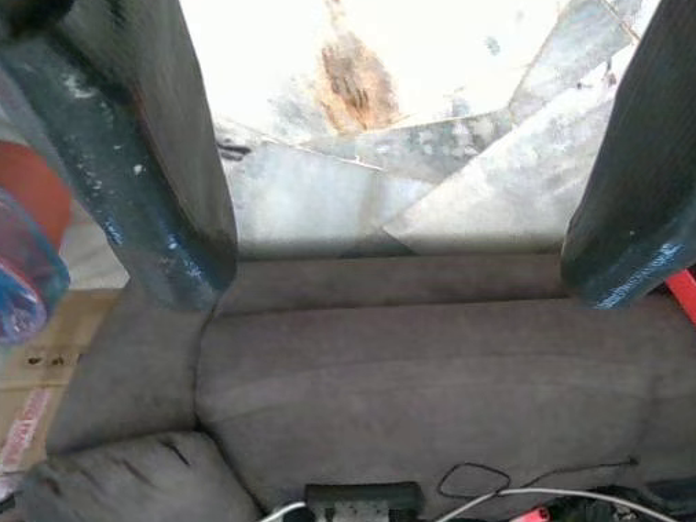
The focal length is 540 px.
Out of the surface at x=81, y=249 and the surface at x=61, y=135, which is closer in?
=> Looks like the surface at x=61, y=135.
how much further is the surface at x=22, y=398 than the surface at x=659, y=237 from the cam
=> The surface at x=22, y=398 is 102.4 centimeters farther back.
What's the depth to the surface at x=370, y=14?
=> About 79.9 centimeters from the camera.
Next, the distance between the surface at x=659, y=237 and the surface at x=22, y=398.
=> About 127.7 centimeters, straight-line.
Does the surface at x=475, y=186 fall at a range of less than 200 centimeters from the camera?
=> yes
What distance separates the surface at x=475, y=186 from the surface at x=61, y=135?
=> 101.1 centimeters or so.
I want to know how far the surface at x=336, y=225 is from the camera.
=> Approximately 110.4 centimeters.
